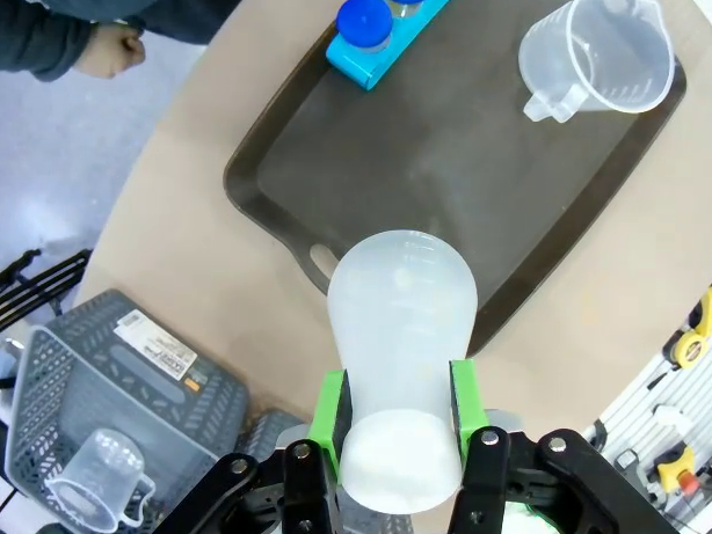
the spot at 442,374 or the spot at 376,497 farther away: the spot at 442,374
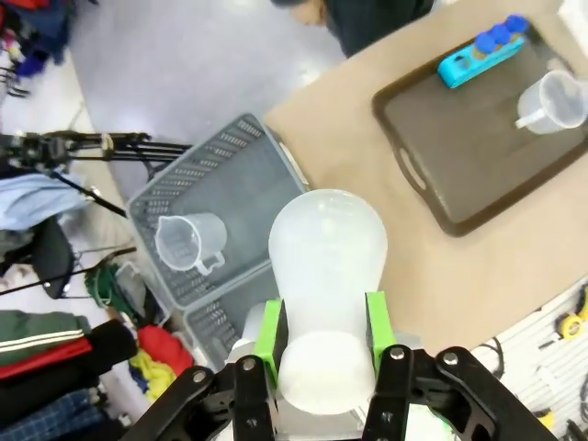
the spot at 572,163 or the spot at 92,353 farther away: the spot at 92,353
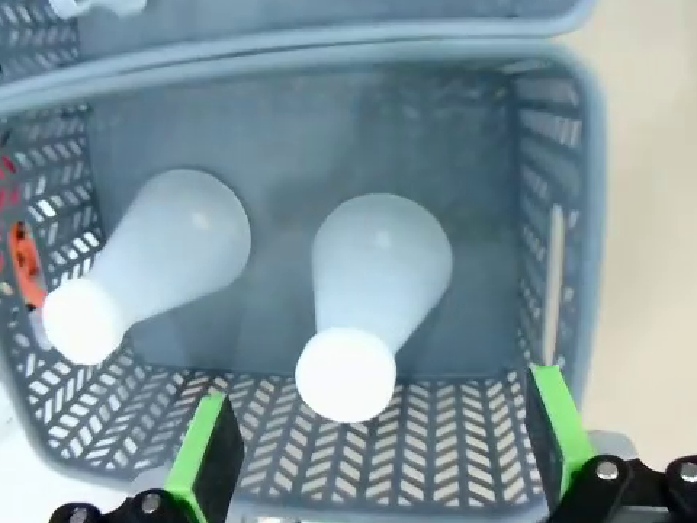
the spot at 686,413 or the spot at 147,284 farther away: the spot at 686,413
